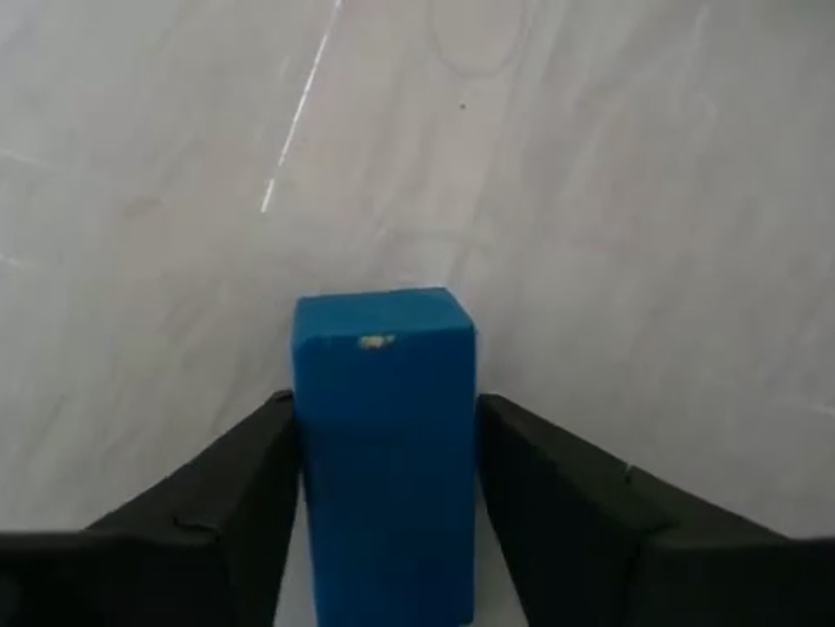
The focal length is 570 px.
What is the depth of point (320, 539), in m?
0.092
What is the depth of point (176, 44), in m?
0.112
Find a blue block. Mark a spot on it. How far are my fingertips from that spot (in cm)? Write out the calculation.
Where the fingertips would meet: pixel (391, 416), depth ≈ 11.0 cm
Blue block: pixel (385, 443), depth ≈ 9.0 cm
Ahead = object depth − fingertip depth = 9.0 − 11.0 = -2.0 cm
Right of the fingertips ≈ -0.3 cm
Down from the fingertips ≈ 0.1 cm
Straight-line distance = √(ahead² + right² + down²) = √((-2.0)² + (-0.3)² + 0.1²) = 2.0 cm
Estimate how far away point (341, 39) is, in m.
0.112
